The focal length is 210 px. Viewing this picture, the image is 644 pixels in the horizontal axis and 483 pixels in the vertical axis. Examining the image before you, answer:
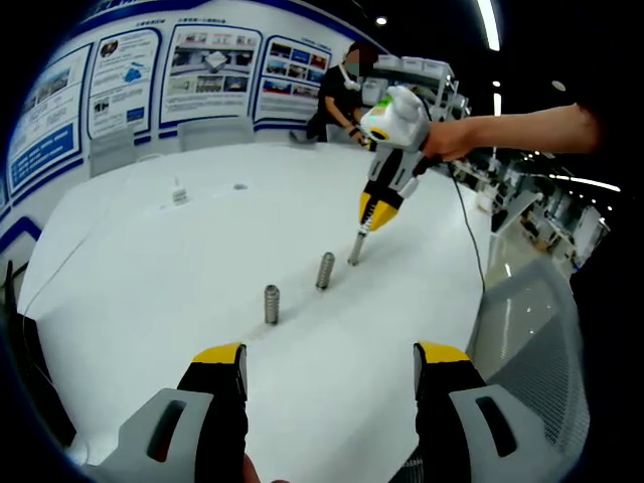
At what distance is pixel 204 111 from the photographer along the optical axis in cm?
149.2

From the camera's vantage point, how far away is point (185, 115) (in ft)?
4.509

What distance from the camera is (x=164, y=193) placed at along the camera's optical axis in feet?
1.400

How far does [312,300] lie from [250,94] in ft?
7.608

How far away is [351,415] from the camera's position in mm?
160

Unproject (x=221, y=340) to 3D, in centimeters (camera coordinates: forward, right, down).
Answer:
(19.8, -11.5, 10.3)

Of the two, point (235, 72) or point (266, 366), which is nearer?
point (266, 366)

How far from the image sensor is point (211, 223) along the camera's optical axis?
14.35 inches

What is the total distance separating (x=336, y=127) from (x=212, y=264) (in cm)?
149.8

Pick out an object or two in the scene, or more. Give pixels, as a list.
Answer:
- grey mesh chair (533, 322)

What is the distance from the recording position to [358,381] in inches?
7.57

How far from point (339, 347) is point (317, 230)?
241mm

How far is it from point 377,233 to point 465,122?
11.44 inches

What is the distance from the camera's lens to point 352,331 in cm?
24.5

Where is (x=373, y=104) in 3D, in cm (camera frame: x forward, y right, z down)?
(221.1, 59.3, -179.6)

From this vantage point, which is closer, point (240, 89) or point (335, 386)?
point (335, 386)

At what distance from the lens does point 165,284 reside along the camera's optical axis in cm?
23.2
